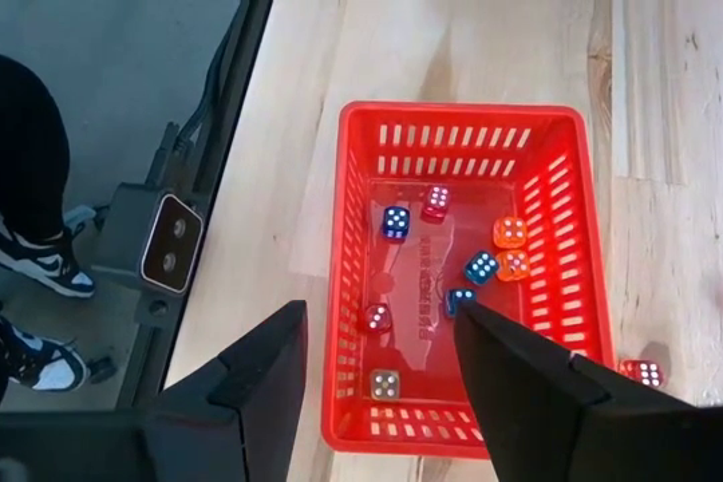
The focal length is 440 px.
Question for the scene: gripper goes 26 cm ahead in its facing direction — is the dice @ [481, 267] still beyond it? No
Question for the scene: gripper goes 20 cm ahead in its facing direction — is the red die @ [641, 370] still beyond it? No
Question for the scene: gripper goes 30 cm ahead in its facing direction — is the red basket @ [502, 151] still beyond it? No
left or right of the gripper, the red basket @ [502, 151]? The answer is right.
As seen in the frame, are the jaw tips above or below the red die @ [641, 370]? The jaw tips appear above the red die @ [641, 370] in the frame.
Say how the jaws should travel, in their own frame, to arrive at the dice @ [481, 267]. Move 59 mm right, 37 mm down and 111 mm forward.
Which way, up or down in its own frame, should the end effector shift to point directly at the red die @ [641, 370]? The gripper should go down.
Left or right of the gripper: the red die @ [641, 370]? Right, that's it.
